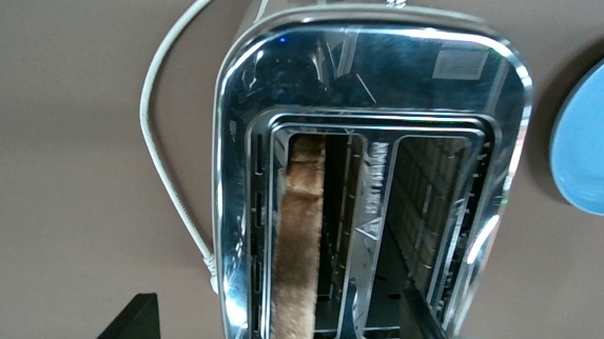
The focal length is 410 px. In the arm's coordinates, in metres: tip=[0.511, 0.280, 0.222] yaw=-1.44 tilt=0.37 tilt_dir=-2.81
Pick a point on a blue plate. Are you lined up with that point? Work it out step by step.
Blue plate: pixel (596, 141)
Going straight down, the gripper lands at: (282, 288)
Error right in the image ≈ 0.323 m
Error up in the image ≈ -0.052 m, ignoring height (the point only appears above the landing spot because of the viewpoint)
Image right, in the arm's axes = (cos(yaw), sin(yaw)) = (cos(-1.44), sin(-1.44)) = (0.130, -0.991)
Image up, in the arm's axes = (-sin(yaw), cos(yaw)) = (0.991, 0.130)
Move = error right * image right + error up * image up = 0.323 * (0.130, -0.991) + (-0.052) * (0.991, 0.130) = (-0.010, -0.327) m
Target = tip + move = (0.511, 0.280) + (-0.010, -0.327) = (0.501, -0.047) m
Length of the move = sqrt((-0.010)^2 + (-0.327)^2) = 0.327 m
Lined up (within 0.02 m)? 0.327 >= 0.02, so no
